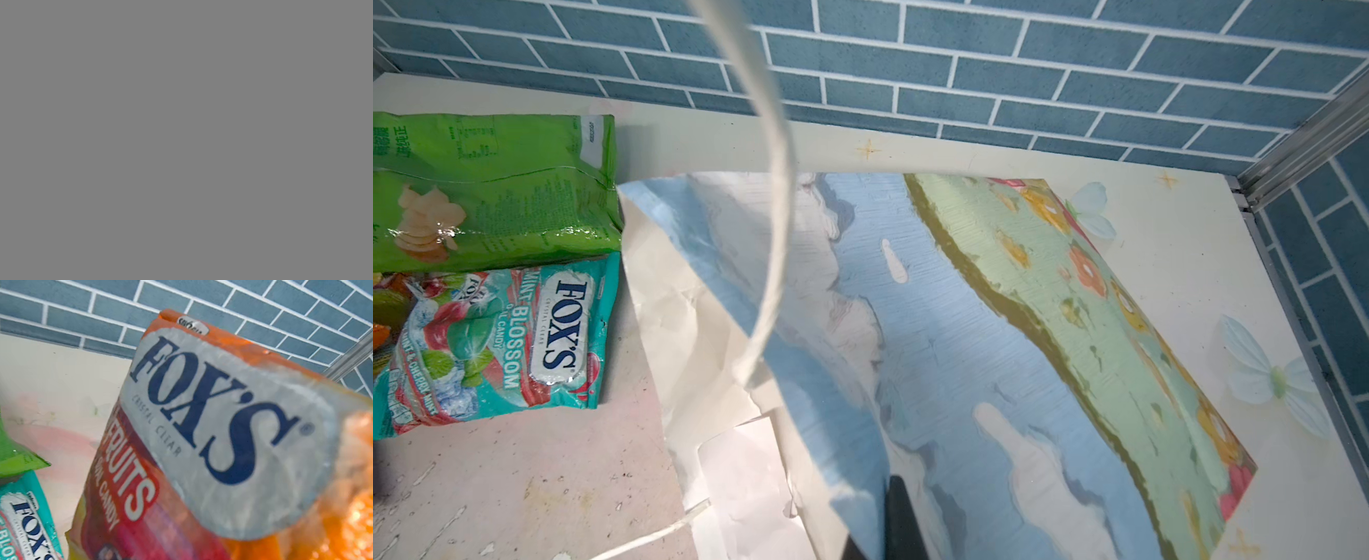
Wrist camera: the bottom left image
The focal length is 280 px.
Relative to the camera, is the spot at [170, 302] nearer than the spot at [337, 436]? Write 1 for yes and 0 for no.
0

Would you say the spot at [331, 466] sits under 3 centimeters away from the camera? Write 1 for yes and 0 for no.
0

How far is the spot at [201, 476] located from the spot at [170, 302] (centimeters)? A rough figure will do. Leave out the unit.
46

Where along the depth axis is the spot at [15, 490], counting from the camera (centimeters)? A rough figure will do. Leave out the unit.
29

